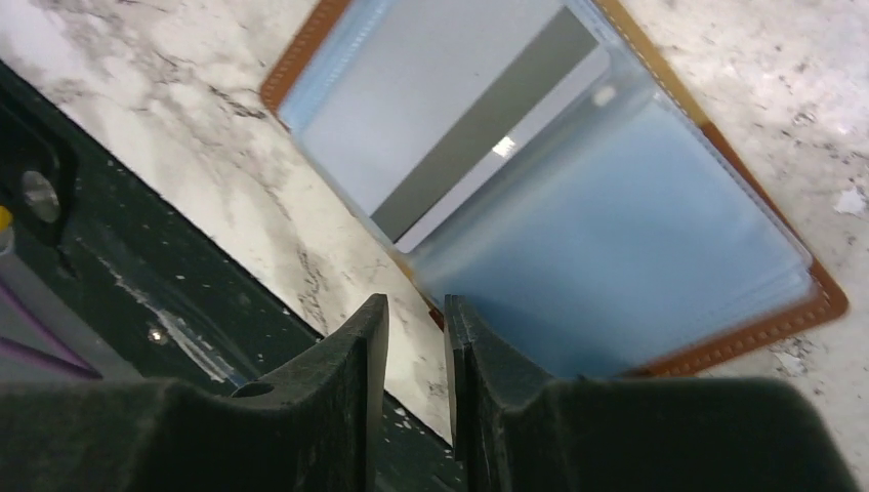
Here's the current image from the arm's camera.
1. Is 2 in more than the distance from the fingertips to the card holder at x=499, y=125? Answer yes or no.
No
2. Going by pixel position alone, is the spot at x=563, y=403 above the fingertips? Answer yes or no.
No.
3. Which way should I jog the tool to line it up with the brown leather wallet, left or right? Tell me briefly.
Right, no doubt.
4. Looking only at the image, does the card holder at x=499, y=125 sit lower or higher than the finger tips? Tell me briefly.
The card holder at x=499, y=125 is higher in the image.
